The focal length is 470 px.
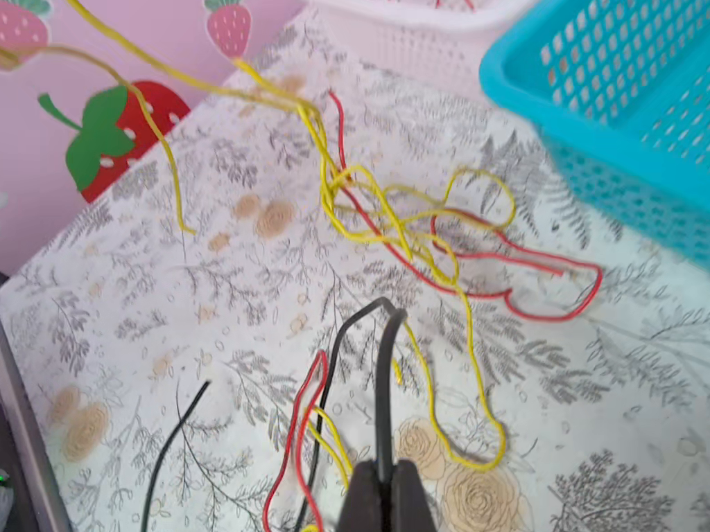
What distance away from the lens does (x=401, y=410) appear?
10.89 inches

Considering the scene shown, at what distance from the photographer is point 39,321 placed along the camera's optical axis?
1.523 feet

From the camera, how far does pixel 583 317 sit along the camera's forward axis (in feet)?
0.848

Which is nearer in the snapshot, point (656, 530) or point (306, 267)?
point (656, 530)

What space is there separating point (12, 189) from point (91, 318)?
22.8 centimetres

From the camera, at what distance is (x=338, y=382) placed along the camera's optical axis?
0.303 meters

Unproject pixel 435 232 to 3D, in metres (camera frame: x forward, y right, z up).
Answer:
(0.330, 0.059, 0.024)

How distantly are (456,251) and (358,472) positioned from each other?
0.239 meters

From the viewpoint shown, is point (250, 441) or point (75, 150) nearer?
point (250, 441)

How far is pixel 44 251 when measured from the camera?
527 mm

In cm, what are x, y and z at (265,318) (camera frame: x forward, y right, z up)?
(35.4, -6.5, -3.4)

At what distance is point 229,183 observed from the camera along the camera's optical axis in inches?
18.15

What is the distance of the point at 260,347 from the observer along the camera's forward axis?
0.343 meters

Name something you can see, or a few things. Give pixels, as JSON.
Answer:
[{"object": "cables", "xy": [382, 222]}, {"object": "black cable", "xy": [382, 381]}]

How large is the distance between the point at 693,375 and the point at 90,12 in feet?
2.067

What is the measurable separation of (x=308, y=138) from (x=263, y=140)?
2.19 inches

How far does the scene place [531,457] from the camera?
23.6cm

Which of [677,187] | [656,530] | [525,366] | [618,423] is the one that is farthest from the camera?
[525,366]
